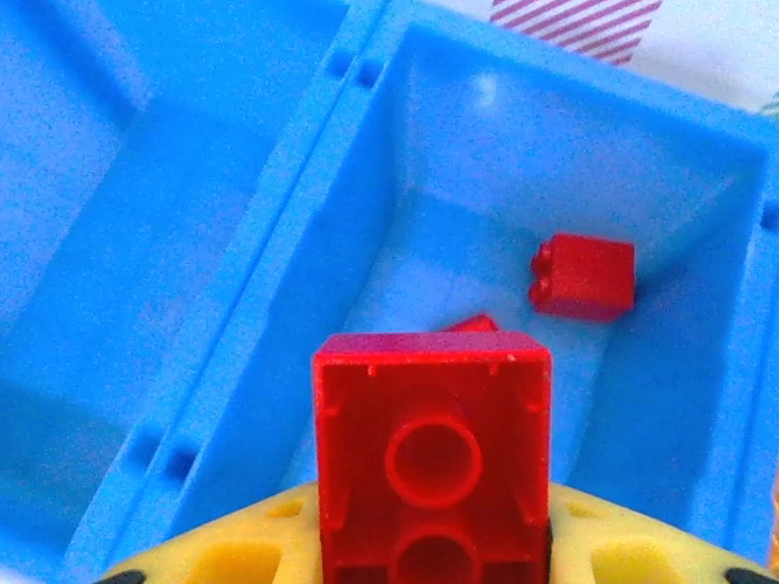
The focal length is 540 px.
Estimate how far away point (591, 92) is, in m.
0.188
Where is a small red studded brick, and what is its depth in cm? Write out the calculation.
Pixel: (584, 275)
Edges: (532, 271), (635, 284)
Span in the image = sqrt((635 - 532)^2 + (284 - 271)^2) = 104 px
Real span ≈ 4.9 cm
Distance = focal length * real span / span in the image = 540 * 4.9 / 104 = 25.4 cm
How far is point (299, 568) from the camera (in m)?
0.065
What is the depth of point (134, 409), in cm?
25.2
